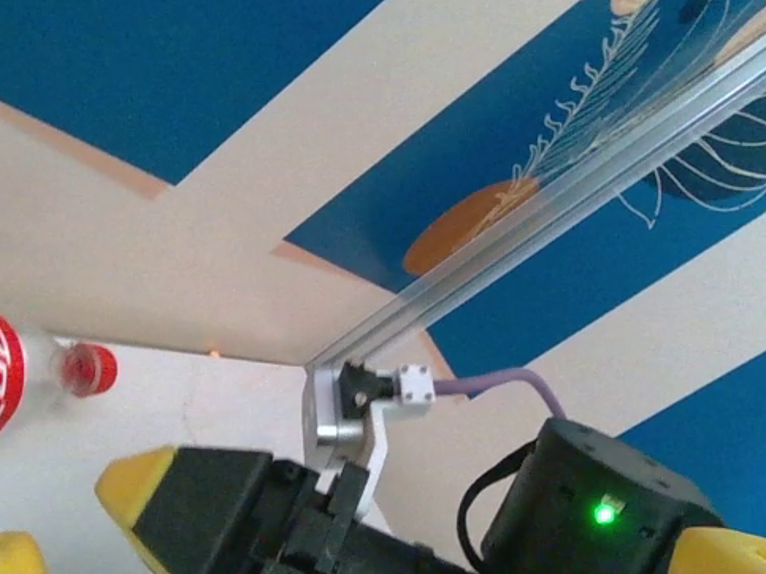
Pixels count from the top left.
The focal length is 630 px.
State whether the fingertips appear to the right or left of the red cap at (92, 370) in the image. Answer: Right.
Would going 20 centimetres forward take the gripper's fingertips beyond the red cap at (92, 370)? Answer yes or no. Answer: No.
